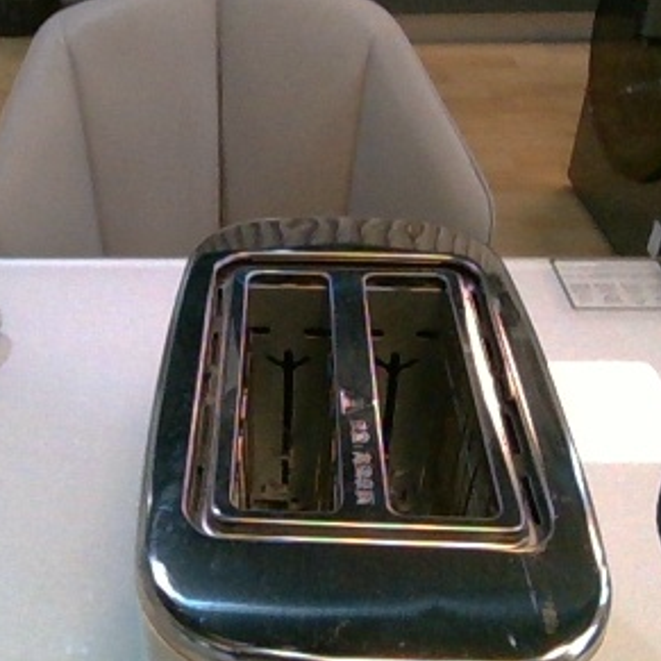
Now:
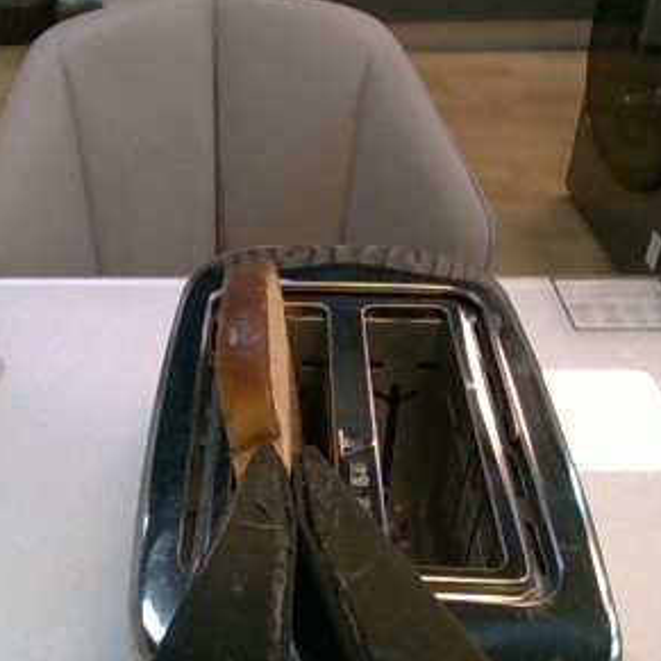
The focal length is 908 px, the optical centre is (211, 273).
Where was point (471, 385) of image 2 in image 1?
[469, 348]
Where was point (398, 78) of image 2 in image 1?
[400, 62]
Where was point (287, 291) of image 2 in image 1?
[289, 261]
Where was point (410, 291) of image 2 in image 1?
[410, 261]
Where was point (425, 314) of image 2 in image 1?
[425, 283]
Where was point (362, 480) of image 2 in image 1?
[363, 436]
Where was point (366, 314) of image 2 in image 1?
[367, 283]
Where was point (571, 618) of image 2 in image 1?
[562, 564]
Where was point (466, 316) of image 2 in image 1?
[465, 285]
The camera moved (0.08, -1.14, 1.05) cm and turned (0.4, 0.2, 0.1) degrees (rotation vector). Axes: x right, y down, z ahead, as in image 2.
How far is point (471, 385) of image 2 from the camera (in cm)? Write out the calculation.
Same point in image 1: (469, 348)
Lens distortion: small
Corrected for the turn = (469, 348) rotated by (-0.4, -0.2, -0.1) degrees = (466, 354)
Disparity in y = 354 - 385 = -31 px
Pixels from centre = 354 - 273 = 81 px
Depth = (focal length · move down - pixels from centre · move ahead) / disparity = (908 · (-1.14) - 81 · 1.05) / (-31) = (-1035.12 - 85.05) / (-31) = -1120.17 / (-31) = 36.1 cm
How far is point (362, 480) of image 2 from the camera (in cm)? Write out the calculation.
Same point in image 1: (363, 436)
Lens distortion: small
Corrected for the turn = (363, 436) rotated by (-0.4, -0.2, -0.1) degrees = (360, 442)
Disparity in y = 442 - 480 = -38 px
Pixels from centre = 442 - 273 = 169 px
Depth = (focal length · move down - pixels from centre · move ahead) / disparity = (908 · (-1.14) - 169 · 1.05) / (-38) = (-1035.12 - 177.45) / (-38) = -1212.57 / (-38) = 31.9 cm
